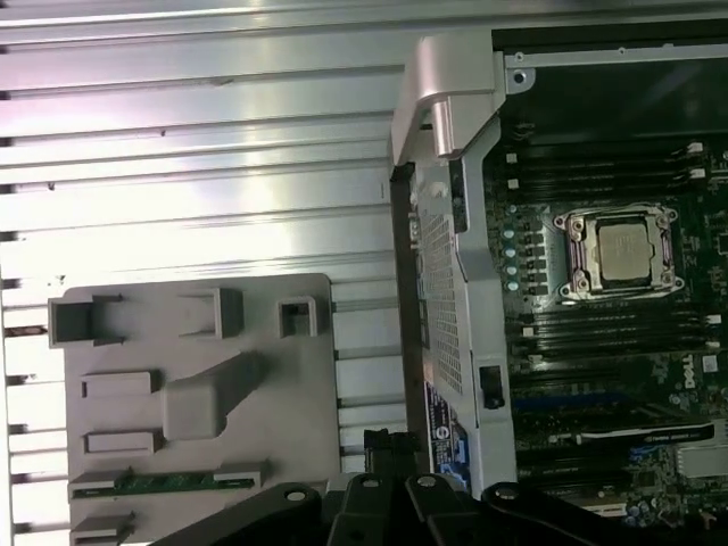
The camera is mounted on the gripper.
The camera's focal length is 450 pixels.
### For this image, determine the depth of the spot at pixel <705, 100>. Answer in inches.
11.5 in

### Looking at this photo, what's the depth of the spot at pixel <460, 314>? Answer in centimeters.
22.0 cm

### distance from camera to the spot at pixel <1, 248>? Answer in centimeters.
36.9 cm

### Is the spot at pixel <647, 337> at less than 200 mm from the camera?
Nope

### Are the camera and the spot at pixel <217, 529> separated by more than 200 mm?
Nope

